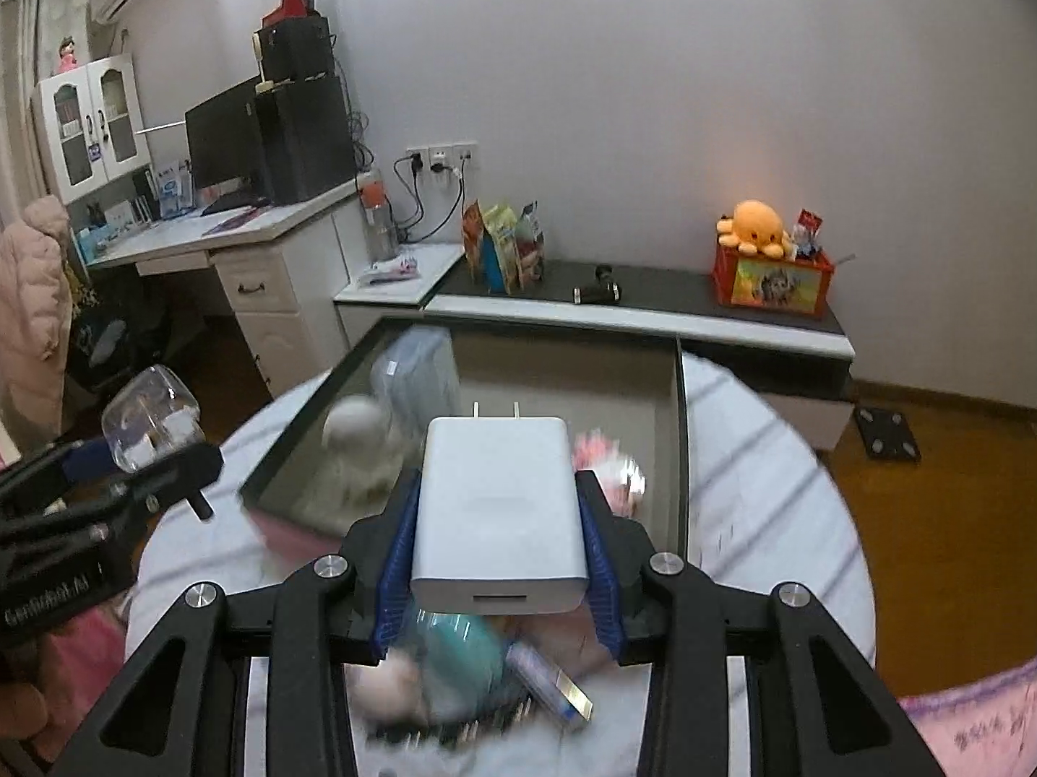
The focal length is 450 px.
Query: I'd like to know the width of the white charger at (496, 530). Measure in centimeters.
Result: approx. 3.7 cm
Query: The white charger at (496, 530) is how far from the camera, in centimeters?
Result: approx. 9.5 cm
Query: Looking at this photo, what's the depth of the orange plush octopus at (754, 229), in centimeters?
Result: approx. 93.4 cm
